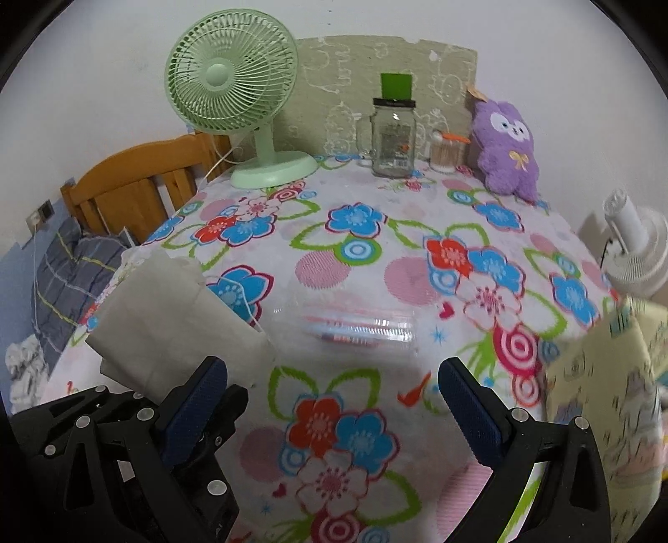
### How far into the scene is the point at (x=298, y=430), counting from the camera in inches? Format: JSON
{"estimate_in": 5.5}

### Pick the farther one: the point at (x=226, y=179) or the point at (x=394, y=125). Format: JSON
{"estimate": "point at (x=226, y=179)"}

### How far into the scene is the point at (x=221, y=280), counting from the camera in inches? Format: JSON
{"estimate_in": 9.6}

### Give me the depth of the point at (x=256, y=463). (Unit: inches) Format: JSON
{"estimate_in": 4.9}

